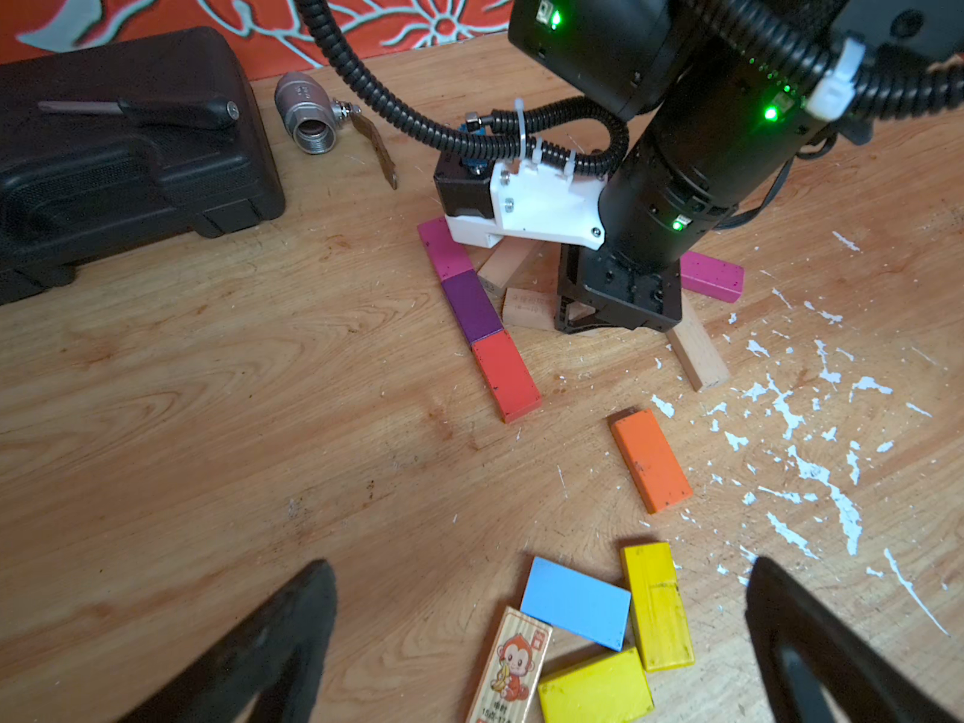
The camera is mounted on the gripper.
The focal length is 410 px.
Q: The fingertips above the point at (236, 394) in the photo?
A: no
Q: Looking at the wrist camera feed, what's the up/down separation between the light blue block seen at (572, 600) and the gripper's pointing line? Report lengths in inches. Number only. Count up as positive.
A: -5.5
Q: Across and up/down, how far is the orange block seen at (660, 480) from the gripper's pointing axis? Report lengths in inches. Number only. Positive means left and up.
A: (-3.1, -4.1)
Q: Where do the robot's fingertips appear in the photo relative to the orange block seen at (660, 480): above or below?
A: below
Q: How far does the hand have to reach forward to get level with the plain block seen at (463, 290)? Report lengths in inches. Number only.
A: 9.6
